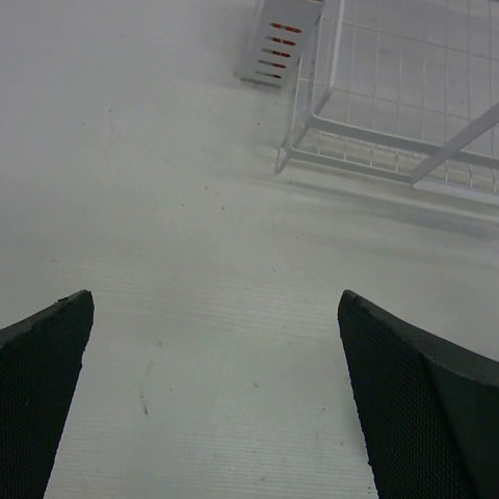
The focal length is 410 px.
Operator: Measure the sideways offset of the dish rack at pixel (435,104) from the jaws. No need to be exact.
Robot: Right 10 in
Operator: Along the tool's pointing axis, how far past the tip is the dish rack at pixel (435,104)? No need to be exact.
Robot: 14 in
